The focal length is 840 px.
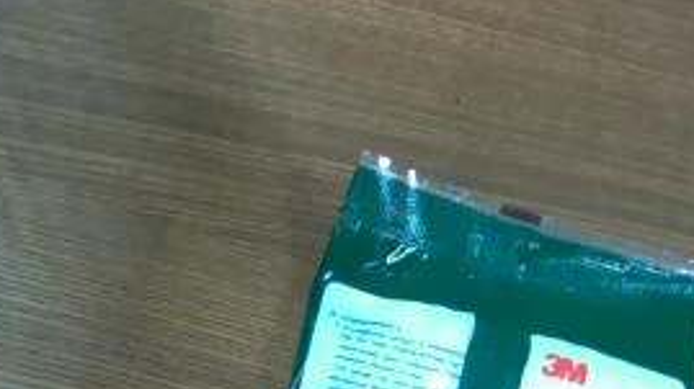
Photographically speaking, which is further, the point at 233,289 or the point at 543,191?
the point at 543,191

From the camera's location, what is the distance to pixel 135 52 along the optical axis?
0.302m

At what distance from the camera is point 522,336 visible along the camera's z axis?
28.4cm

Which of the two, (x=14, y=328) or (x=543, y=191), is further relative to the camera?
(x=543, y=191)

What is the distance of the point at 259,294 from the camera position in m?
0.285

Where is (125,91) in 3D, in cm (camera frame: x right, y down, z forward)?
(-7.9, -3.6, 29.6)

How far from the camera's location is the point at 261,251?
0.290m

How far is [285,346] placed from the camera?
282mm

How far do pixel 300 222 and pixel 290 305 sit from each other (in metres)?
0.030

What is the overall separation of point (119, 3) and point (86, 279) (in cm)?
10.3

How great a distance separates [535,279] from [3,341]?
0.590 feet

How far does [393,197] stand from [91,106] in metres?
0.110

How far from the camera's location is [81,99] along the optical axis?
29.3 centimetres

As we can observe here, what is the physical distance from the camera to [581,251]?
0.301 metres

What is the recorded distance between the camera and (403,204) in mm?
294

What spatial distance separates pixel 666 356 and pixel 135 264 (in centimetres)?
18.7

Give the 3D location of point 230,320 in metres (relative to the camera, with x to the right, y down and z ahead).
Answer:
(-0.040, 0.043, 0.280)

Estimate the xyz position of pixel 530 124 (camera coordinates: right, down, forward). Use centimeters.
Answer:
(6.9, -2.6, 32.6)

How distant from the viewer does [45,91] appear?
29.0 centimetres

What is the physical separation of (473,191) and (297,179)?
65 mm
